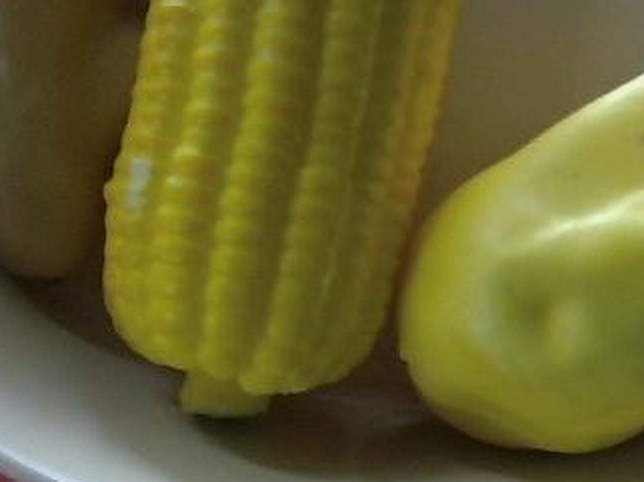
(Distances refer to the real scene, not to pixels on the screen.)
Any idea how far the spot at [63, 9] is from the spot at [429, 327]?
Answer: That's roughly 83 millimeters.
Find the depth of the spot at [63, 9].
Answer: Roughly 167 millimeters.
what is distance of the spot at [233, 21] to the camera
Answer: About 147 millimeters.
